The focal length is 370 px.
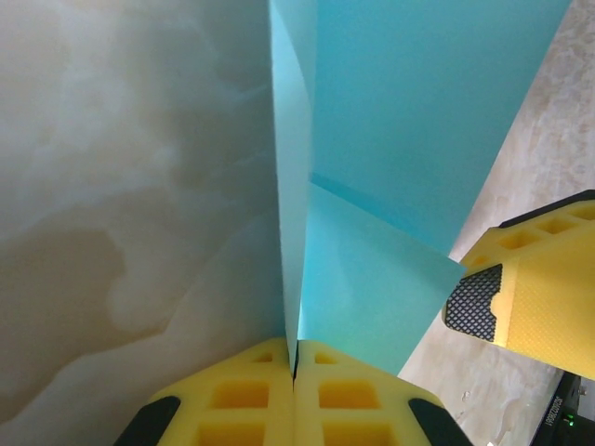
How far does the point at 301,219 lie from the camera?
8.2cm

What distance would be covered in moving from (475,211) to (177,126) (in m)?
0.16

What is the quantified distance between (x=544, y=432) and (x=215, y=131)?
42.4cm

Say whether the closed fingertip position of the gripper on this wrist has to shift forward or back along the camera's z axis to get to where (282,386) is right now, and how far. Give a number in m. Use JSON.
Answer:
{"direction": "back", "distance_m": 0.026}

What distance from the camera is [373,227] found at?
0.10 m

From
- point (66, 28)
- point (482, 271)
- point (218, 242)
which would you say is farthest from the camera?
point (482, 271)

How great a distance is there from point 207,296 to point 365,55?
7.7cm

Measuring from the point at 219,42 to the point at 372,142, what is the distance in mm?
54

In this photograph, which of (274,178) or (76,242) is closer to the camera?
(76,242)

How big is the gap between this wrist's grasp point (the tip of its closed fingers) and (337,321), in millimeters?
16

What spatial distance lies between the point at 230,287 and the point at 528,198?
9.01 inches

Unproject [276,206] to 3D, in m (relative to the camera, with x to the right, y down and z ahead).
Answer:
(-0.004, -0.005, 0.092)

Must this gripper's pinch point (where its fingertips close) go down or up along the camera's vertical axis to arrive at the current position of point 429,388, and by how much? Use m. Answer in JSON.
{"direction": "down", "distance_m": 0.040}

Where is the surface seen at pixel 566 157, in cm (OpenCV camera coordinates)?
(22.6, -5.6, 29.7)

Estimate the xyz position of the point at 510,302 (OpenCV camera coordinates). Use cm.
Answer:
(6.3, 2.2, 10.3)

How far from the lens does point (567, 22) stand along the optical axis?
0.837 ft

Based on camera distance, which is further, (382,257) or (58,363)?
(382,257)

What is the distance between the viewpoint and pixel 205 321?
0.267 feet

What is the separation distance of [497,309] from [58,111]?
0.378ft

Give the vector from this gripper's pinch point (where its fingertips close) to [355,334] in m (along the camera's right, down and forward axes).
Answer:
(0.017, -0.004, 0.007)

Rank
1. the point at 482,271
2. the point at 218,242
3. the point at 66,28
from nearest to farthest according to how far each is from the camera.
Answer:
the point at 66,28 → the point at 218,242 → the point at 482,271

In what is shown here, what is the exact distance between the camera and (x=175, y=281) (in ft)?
0.25

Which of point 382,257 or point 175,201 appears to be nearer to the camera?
point 175,201

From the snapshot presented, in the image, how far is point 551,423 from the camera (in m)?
0.35

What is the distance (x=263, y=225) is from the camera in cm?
9.0

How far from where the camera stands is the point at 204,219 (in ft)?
0.26

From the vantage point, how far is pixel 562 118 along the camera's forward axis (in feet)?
0.90
